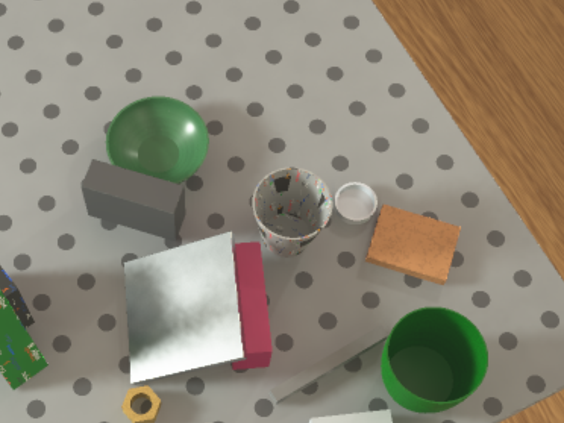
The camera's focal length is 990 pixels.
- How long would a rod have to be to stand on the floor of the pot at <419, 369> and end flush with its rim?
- Approximately 9.1 centimeters
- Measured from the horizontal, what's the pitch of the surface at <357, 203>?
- Approximately 0°
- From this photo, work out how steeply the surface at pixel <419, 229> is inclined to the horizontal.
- Approximately 0°
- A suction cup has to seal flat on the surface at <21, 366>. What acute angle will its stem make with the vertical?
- Approximately 69°
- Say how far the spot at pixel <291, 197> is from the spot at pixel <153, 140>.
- Approximately 19.5 centimeters
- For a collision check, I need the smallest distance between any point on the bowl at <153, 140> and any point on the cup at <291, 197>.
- Approximately 9.1 centimeters
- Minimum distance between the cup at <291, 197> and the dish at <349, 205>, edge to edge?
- Approximately 3.5 centimeters
